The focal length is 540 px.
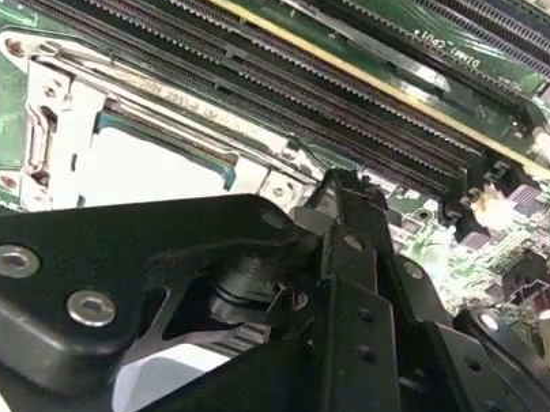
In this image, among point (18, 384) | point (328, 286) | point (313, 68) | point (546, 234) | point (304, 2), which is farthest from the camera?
point (546, 234)

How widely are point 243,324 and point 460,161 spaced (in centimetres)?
7.7

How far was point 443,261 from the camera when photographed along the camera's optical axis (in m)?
0.175

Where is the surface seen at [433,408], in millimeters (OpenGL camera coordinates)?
(25, -33, -84)

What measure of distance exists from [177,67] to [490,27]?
0.077 metres

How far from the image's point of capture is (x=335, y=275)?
0.319 ft

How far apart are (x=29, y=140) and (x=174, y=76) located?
0.182 feet

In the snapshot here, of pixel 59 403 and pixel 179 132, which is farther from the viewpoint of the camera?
pixel 179 132

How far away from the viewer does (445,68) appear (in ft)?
0.432

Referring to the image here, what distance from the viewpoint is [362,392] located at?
0.072m

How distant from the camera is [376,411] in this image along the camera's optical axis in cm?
6.9

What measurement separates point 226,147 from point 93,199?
0.052 m

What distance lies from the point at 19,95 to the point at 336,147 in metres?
0.095

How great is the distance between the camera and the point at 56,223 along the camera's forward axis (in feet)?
0.268

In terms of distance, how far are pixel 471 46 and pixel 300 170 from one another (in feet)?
0.192

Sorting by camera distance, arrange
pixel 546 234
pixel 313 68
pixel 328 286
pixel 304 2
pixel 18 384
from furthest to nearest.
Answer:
pixel 546 234 > pixel 313 68 > pixel 304 2 > pixel 328 286 > pixel 18 384

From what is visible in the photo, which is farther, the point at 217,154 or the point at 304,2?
the point at 217,154

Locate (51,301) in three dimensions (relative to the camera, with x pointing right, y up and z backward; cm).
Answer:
(-2.8, -1.2, -6.9)

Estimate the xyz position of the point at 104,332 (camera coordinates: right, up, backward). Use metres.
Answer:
(-0.021, -0.016, -0.068)

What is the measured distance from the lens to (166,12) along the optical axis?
136mm

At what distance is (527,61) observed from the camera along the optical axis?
11.8 cm

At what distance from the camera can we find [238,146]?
6.26 inches

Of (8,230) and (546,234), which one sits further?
(546,234)
